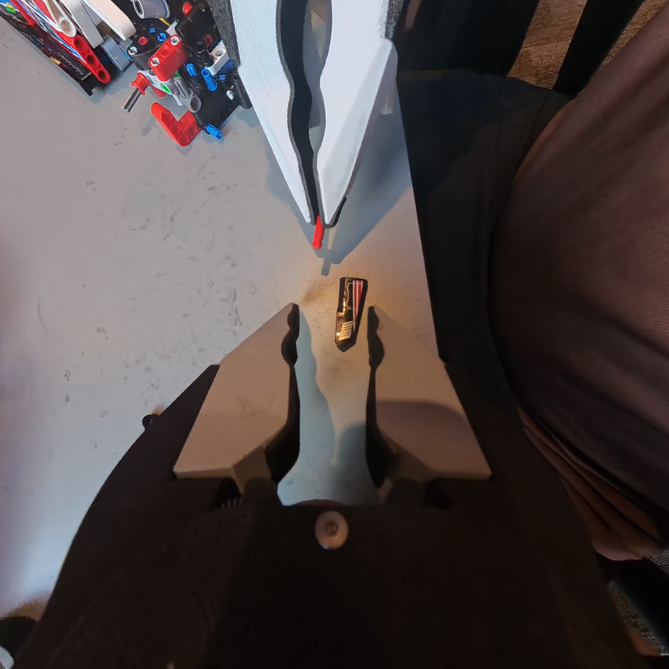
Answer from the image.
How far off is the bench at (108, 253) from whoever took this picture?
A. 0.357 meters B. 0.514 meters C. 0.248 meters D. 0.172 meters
D.
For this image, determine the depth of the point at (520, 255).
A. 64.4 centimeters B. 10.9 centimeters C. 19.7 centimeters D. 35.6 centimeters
C.
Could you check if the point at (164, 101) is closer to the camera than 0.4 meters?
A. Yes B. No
A.
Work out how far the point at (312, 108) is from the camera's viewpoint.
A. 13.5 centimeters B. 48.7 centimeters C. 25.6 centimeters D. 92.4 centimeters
A.
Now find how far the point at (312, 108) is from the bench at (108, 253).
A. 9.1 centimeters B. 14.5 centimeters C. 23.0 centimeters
B.
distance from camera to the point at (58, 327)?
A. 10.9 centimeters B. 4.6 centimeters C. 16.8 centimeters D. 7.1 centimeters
C.
